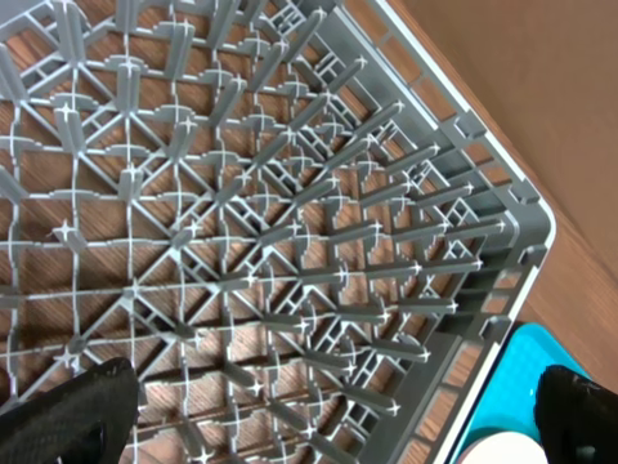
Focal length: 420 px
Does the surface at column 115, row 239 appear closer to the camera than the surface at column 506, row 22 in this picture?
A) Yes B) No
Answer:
A) Yes
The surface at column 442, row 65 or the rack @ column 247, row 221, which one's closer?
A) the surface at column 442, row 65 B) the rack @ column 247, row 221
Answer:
B) the rack @ column 247, row 221
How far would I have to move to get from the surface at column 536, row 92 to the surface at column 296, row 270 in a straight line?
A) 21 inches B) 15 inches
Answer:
B) 15 inches
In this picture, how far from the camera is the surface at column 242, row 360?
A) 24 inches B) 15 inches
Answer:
B) 15 inches
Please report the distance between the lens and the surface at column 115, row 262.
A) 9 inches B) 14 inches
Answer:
B) 14 inches
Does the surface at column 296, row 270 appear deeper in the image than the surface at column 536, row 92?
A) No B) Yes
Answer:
A) No
